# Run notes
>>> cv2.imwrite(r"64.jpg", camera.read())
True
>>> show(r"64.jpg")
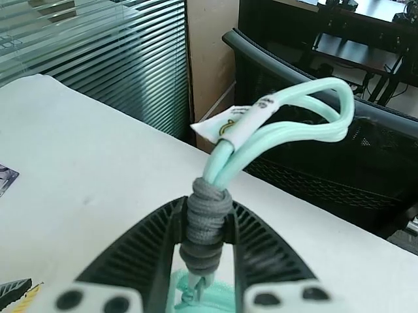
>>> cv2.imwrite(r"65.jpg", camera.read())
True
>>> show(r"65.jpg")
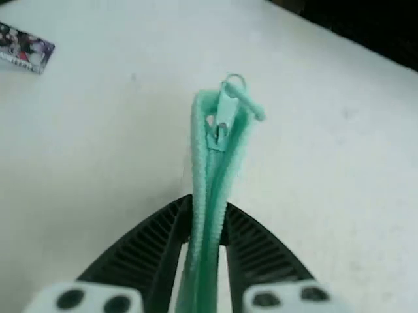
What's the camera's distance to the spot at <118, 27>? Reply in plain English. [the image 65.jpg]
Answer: 43 centimeters.
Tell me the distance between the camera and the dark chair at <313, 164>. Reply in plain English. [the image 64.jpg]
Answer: Its depth is about 65 centimeters.
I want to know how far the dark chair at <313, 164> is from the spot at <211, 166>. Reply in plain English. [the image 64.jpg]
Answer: About 56 centimeters.
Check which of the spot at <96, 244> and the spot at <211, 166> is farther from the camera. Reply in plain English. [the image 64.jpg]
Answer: The spot at <96, 244> is deeper.
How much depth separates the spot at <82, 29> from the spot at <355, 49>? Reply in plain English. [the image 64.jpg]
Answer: My estimate is 43 centimeters.
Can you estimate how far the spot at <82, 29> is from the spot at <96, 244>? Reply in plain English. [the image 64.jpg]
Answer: My estimate is 60 centimeters.
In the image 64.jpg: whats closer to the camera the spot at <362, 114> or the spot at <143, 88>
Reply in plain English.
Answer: The spot at <362, 114> is nearer.
